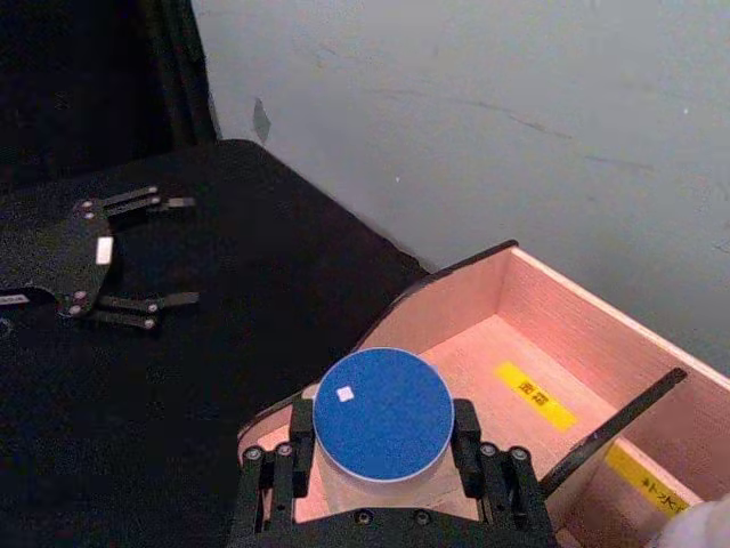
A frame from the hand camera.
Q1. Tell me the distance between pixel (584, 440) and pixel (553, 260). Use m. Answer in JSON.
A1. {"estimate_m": 0.196}

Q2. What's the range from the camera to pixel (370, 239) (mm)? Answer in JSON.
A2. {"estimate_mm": 528}

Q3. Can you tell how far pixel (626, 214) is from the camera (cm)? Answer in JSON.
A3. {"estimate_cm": 28.5}

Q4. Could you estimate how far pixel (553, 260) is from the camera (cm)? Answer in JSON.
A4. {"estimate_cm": 34.7}

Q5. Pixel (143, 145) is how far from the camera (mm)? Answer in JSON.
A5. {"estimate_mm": 835}

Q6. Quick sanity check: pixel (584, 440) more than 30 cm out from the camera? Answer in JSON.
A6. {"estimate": false}

